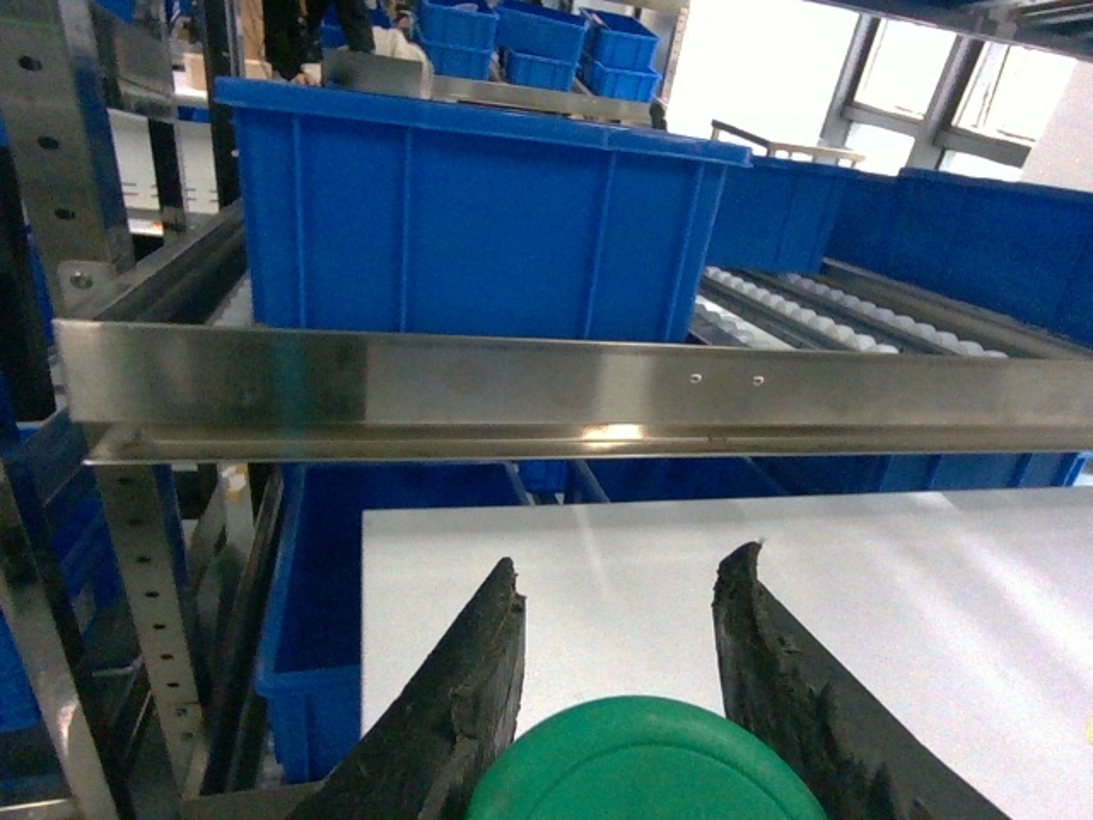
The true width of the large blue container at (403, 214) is 14.9 centimeters.
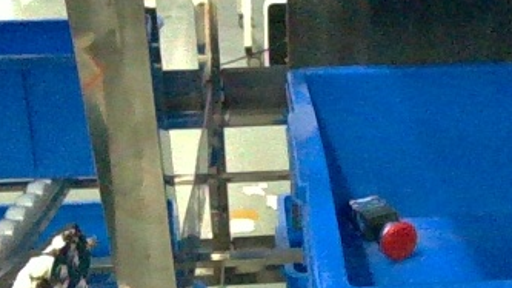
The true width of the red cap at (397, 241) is 3.6 centimeters.
